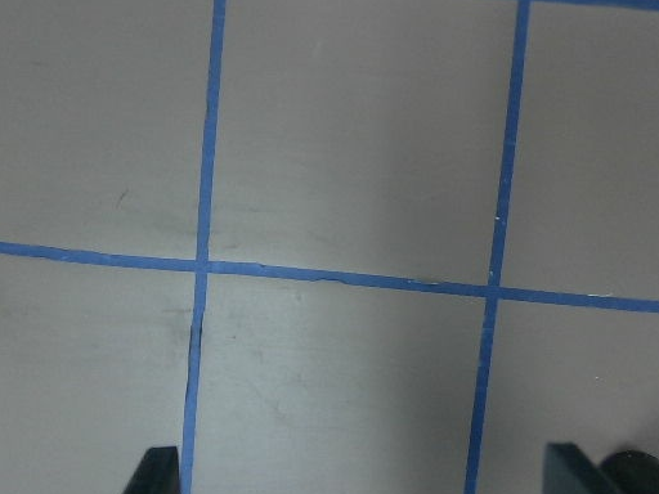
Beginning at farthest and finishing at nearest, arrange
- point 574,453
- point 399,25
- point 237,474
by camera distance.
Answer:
1. point 237,474
2. point 399,25
3. point 574,453

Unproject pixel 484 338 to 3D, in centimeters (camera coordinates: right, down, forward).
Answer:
(12.8, 7.6, 49.5)

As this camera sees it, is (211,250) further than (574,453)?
Yes

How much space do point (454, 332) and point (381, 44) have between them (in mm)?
241

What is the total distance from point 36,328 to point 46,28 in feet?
0.814

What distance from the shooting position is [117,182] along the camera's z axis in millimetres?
486

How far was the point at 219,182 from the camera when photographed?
485 millimetres

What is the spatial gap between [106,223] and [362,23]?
264mm

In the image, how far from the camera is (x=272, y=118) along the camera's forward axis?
48.0cm

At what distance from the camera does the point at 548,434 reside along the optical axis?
502 millimetres

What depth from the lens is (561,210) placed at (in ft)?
1.590

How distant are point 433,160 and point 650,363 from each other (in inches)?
9.64

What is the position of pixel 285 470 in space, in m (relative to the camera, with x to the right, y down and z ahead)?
(-0.038, 0.190, 0.506)

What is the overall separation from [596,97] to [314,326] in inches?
11.45

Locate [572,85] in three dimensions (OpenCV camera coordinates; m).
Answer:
(0.192, -0.128, 0.476)

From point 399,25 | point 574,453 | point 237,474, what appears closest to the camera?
point 574,453

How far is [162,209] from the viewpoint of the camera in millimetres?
487

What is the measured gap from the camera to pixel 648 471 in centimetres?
46.8

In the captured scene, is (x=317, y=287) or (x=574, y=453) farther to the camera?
(x=317, y=287)

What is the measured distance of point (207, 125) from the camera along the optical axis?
0.481 meters

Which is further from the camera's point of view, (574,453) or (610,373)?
(610,373)

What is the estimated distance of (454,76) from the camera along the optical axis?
47.6 centimetres

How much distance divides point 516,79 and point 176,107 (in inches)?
10.75
